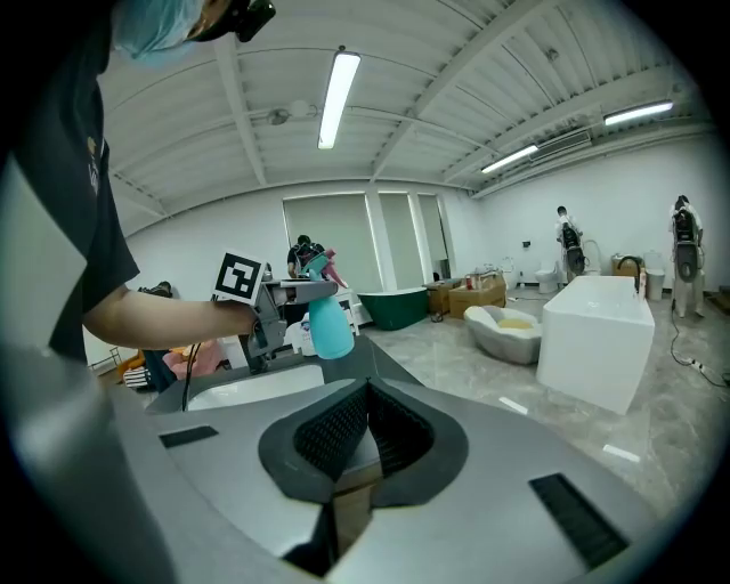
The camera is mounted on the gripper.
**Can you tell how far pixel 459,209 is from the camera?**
It's 378.2 centimeters away.

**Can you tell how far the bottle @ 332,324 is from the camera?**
It's 31.9 centimeters away.

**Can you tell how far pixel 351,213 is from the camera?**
It's 305.8 centimeters away.

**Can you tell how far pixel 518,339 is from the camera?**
It's 110.1 centimeters away.

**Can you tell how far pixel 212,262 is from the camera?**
It's 222.8 centimeters away.

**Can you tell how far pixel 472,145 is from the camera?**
It's 223.4 centimeters away.

